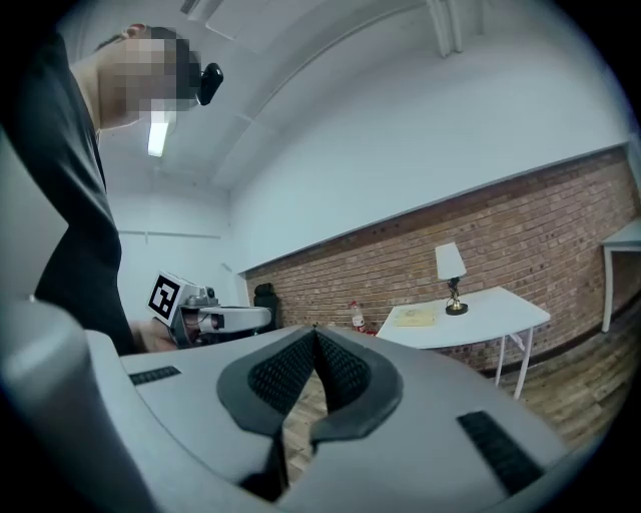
Guess how far the spot at pixel x=279, y=163 is from the lens. Round it. Don't use digits.
one hundred seventy-five centimetres
Which has the lower depth value, the spot at pixel x=247, y=125 or the spot at pixel x=413, y=287?
the spot at pixel x=413, y=287
Note to self: check how much farther the spot at pixel x=316, y=289 is from the camera than the spot at pixel x=432, y=196. Round it. Don't use digits.
seventy-seven centimetres
Estimate the camera's range to the spot at pixel x=226, y=282. Round it. Don't use digits.
two hundred forty-three centimetres
What distance is there between the spot at pixel x=236, y=245 and the spot at pixel x=226, y=282? Round it. Don't use digits.
sixty-seven centimetres
What distance is there between the spot at pixel x=247, y=125 and the spot at pixel x=316, y=289? Round it. Don't use digits.
two hundred thirty-five centimetres
What's the depth of the spot at pixel x=236, y=245 in this frame? Round it. Don't use digits.
two hundred forty-six centimetres
